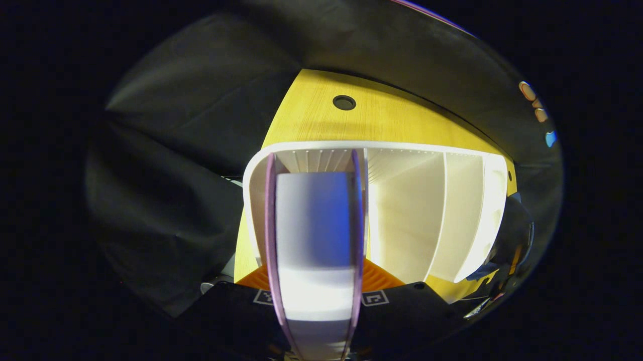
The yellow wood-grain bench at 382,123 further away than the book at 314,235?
yes
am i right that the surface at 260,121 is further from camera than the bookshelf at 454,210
yes
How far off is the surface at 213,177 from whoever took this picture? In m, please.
0.454 meters
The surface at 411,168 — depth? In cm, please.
18.2 centimeters
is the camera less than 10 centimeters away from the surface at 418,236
no
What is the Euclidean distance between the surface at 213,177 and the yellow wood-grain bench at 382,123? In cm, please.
54.0 centimeters
